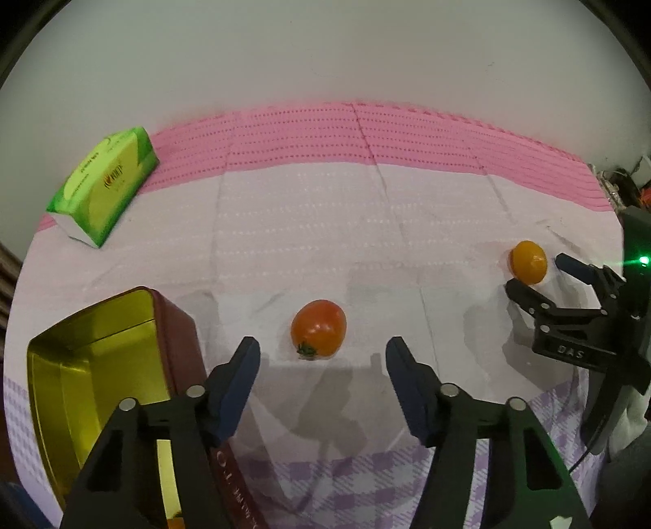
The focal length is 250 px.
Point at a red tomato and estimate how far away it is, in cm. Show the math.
Pixel: (320, 324)
Opposite edges: (291, 328), (346, 328)
Size in the image = 346 - 291 = 55 px
True size: about 3.1 cm
Distance from the camera = focal length * true size / size in the image = 250 * 3.1 / 55 = 14.1 cm
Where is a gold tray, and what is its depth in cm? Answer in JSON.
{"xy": [116, 349], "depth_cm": 14.1}
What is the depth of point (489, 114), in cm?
29.1
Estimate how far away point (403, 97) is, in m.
0.286
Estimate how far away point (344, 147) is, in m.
0.245
